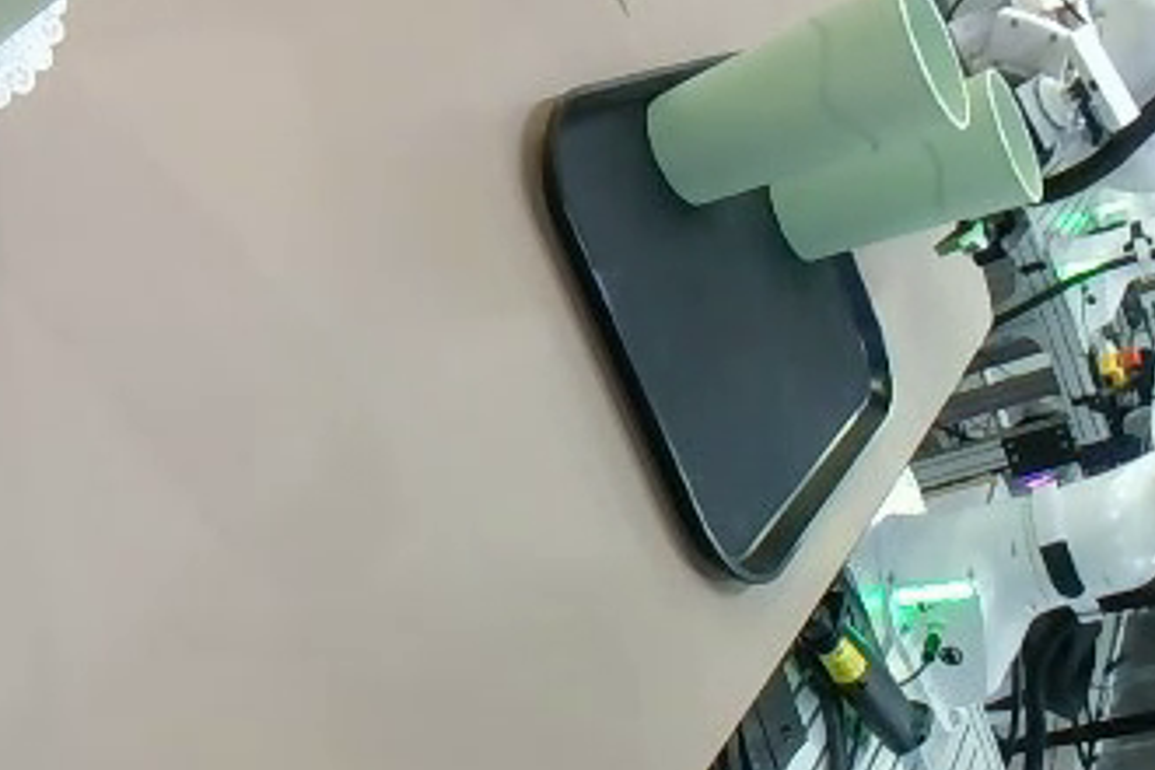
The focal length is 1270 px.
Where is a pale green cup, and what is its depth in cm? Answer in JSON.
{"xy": [862, 75], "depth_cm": 58.0}
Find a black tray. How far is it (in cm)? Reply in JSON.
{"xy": [743, 344], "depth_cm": 70.4}
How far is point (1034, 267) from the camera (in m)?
2.508
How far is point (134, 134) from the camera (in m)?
0.371
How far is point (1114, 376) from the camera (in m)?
2.600
